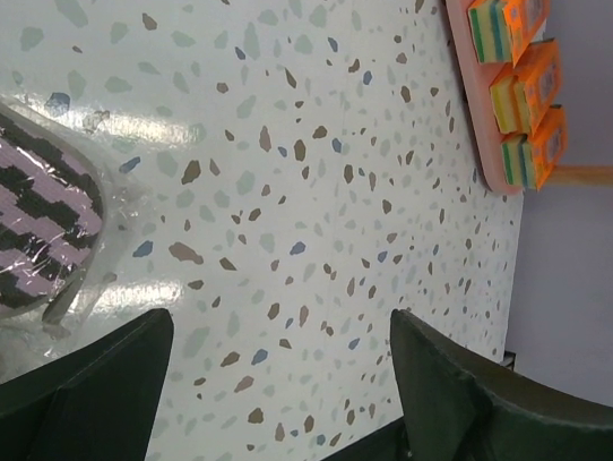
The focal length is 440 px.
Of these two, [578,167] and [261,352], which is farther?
[578,167]

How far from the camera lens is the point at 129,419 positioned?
0.356 feet

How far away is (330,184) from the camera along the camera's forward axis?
1.408ft

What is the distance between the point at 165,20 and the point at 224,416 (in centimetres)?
30.7

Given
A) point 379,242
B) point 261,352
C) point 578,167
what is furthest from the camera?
point 578,167

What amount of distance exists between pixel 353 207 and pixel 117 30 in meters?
0.268

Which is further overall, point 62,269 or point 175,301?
point 175,301

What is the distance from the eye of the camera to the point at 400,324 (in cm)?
13.2

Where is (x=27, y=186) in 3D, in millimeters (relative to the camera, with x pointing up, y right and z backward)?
(20, -128, -200)

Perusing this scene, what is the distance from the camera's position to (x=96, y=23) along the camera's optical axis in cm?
26.6

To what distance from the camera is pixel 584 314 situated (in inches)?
29.95

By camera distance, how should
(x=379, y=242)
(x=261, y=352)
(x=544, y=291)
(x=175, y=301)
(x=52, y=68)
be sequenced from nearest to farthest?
(x=52, y=68) < (x=175, y=301) < (x=261, y=352) < (x=379, y=242) < (x=544, y=291)

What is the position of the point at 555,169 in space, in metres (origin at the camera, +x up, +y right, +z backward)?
(0.091, 0.372, -0.657)

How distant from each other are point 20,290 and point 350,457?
42.2 cm

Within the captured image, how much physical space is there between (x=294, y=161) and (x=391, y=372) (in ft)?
1.011

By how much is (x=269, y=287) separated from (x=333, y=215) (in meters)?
0.100

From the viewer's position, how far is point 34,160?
0.661ft

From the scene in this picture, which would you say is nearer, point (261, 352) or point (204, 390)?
point (204, 390)

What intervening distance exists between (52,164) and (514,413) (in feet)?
0.709

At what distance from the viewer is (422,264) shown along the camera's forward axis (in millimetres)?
570

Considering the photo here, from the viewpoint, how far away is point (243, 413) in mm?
383

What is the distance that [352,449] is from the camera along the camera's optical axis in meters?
0.505

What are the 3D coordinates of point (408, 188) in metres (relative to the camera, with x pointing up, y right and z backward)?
(0.049, 0.121, -0.525)
